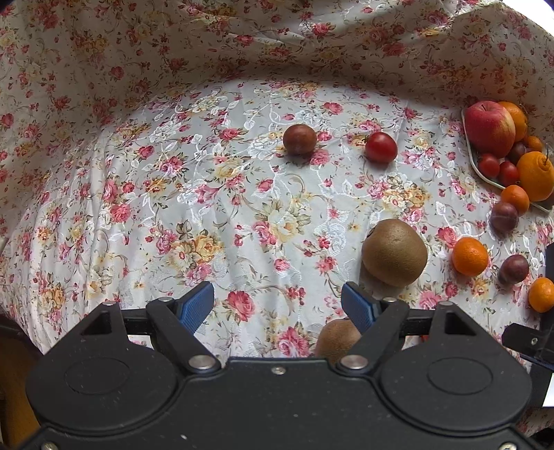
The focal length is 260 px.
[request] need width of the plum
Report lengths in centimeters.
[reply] about 3.5 cm
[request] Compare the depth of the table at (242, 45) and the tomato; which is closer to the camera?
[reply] the tomato
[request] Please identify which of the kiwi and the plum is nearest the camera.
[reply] the kiwi
